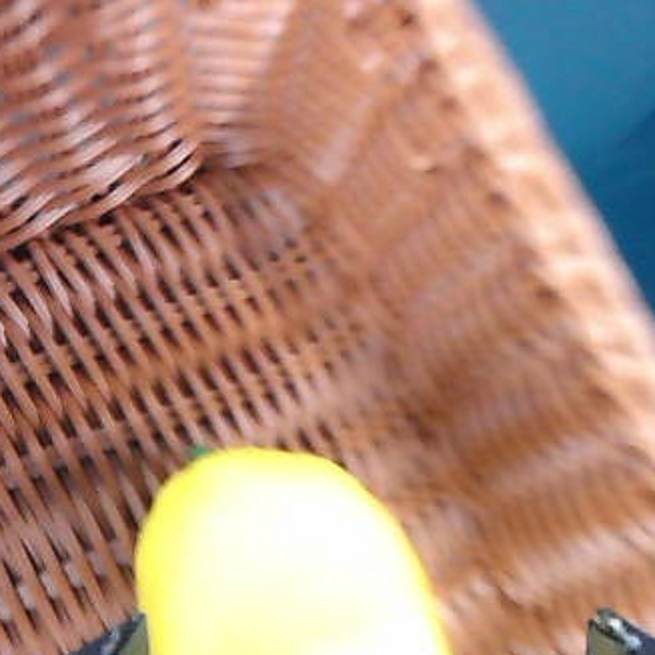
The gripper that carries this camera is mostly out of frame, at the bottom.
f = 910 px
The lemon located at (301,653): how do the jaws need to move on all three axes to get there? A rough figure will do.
1 centimetre left; 1 centimetre down; 2 centimetres forward

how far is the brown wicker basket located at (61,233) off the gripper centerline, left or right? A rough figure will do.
7 centimetres left

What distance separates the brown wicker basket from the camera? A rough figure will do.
21 centimetres

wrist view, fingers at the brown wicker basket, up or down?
up

